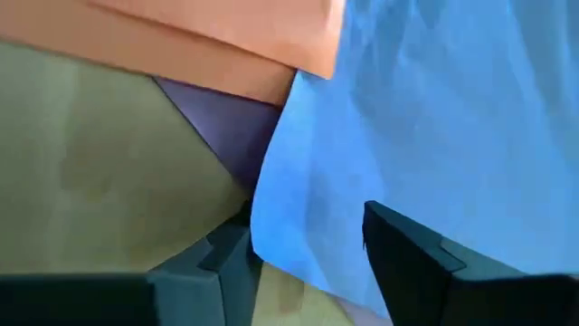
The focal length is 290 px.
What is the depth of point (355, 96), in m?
0.110
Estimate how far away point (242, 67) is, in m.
0.089
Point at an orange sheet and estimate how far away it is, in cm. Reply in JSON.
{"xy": [65, 26], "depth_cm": 7.2}
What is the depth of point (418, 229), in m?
0.079
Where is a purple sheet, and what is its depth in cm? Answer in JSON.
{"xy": [233, 121], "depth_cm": 9.1}
